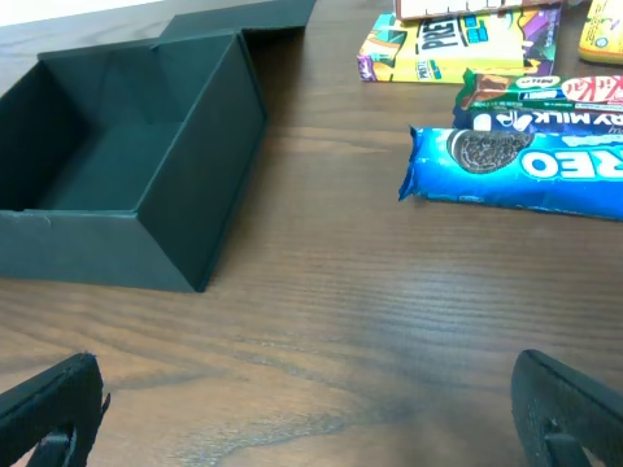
1. Give the depth of point (100,347) relative to the camera.
25.6 cm
2. Where along the depth axis is point (549,328), counting from the camera?
21.0 cm
3. the camera and point (543,117) less than 60 cm apart? Yes or no?
yes
4. distance camera point (219,145)
28.4 cm
5. Give an estimate of the distance between point (543,117) and point (200,370).
26.1 cm
6. Can you tell how far point (200,370) is from the camera?
23.4 cm
7. From this vantage point, how far off is point (613,210)?
23.0 cm
